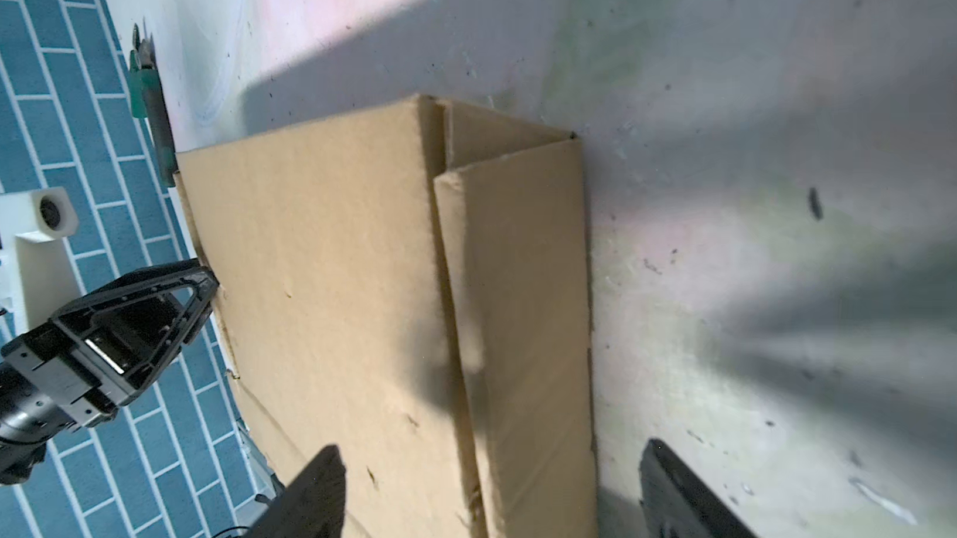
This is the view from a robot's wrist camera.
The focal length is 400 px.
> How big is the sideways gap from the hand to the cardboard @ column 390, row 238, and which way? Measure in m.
0.023 m left.
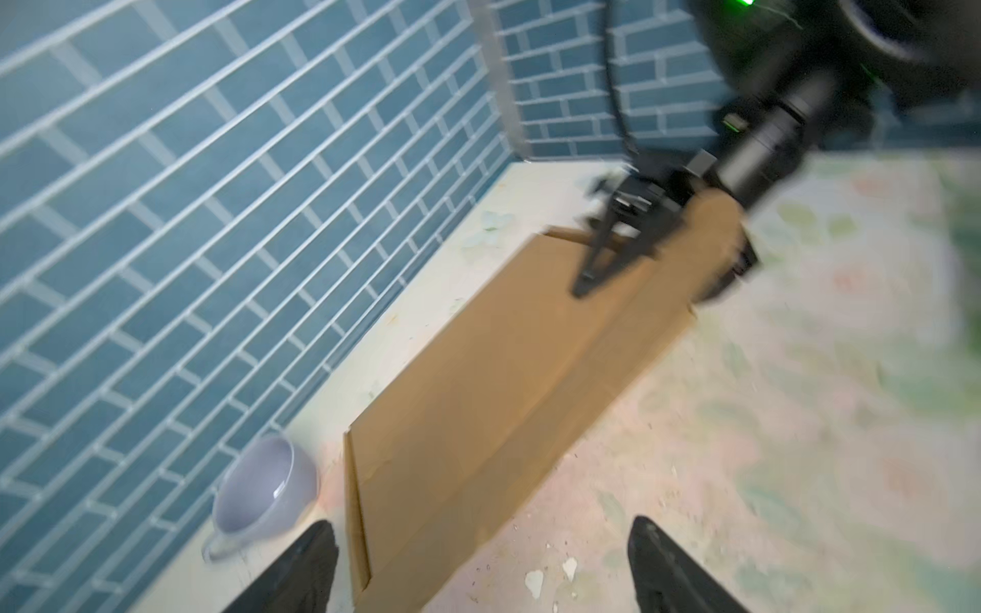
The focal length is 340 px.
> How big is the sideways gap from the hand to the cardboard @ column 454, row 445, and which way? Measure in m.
0.014 m left.
